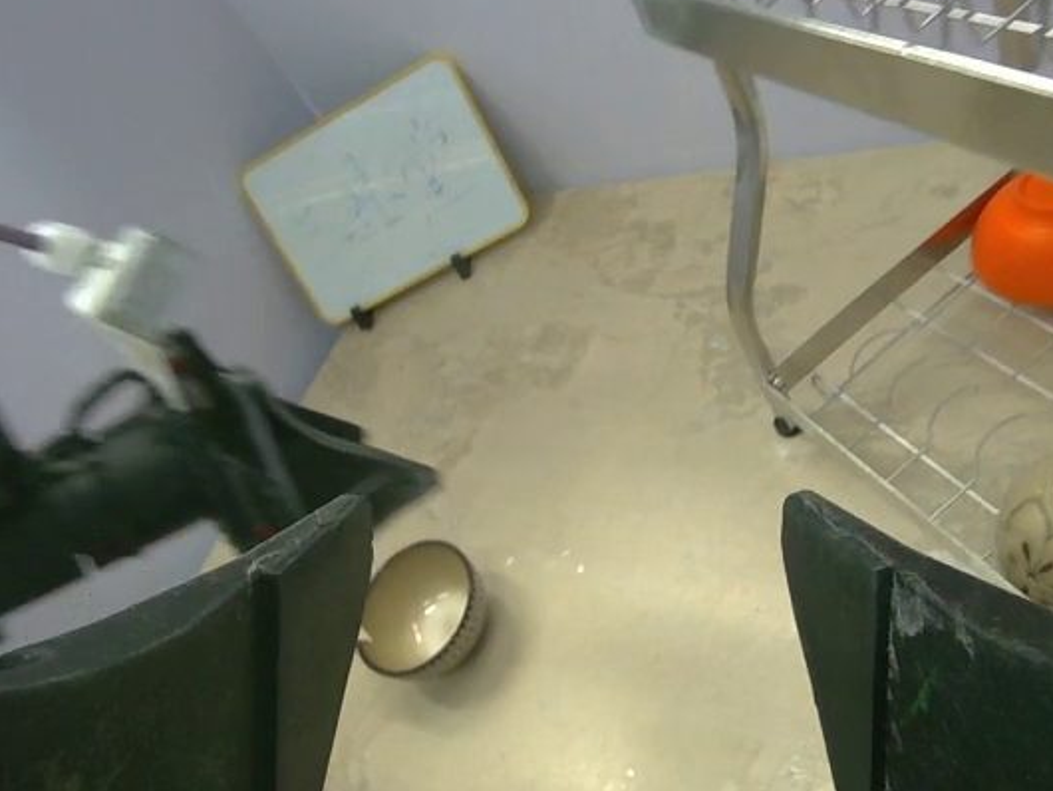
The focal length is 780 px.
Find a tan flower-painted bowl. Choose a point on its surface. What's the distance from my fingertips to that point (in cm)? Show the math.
Where the fingertips would meet: pixel (575, 507), depth ≈ 15.0 cm
Tan flower-painted bowl: pixel (424, 601), depth ≈ 66.7 cm
Forward = object depth − fingertip depth = 66.7 − 15.0 = 51.7 cm
Right of the fingertips ≈ -13.3 cm
Down from the fingertips ≈ 13.5 cm
Total distance = √(forward² + right² + down²) = √(51.7² + (-13.3)² + 13.5²) = 55.1 cm
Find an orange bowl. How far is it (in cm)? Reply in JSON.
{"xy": [1052, 245], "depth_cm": 49.4}
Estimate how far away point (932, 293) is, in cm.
62.6
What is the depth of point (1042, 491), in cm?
40.0
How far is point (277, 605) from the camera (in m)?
0.101
